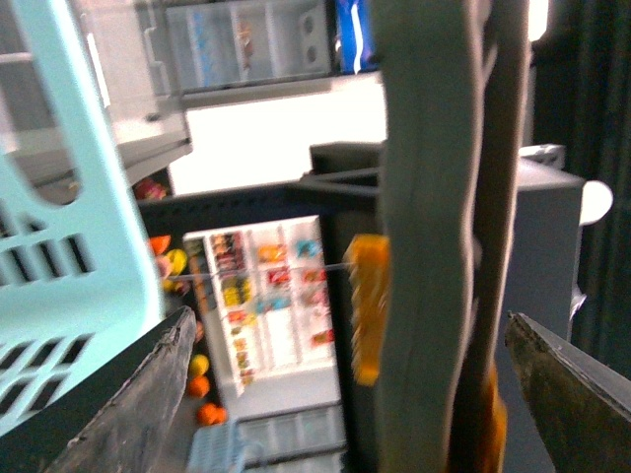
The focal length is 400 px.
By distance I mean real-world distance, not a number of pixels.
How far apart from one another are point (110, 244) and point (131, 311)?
0.043 m

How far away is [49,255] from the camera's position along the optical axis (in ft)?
0.753

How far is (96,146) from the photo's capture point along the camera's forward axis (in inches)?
8.40

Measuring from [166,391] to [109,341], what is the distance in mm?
165

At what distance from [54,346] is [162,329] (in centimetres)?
18.8

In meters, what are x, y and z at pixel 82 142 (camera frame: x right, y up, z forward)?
(-0.126, 0.053, 0.211)

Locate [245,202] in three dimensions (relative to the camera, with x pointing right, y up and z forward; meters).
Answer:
(-0.116, 0.064, 0.662)

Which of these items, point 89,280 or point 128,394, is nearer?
point 128,394

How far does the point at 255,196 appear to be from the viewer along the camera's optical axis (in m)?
0.661

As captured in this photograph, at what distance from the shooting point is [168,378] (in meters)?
0.085

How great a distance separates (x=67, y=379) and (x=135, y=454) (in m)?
0.159

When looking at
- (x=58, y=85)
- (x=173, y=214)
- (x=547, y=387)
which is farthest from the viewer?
(x=173, y=214)

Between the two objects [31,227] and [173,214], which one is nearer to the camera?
[31,227]

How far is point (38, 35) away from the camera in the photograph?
19.1cm

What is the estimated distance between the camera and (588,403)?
0.241 ft

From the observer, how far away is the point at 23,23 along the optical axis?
188 mm

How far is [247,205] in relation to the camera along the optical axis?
667mm

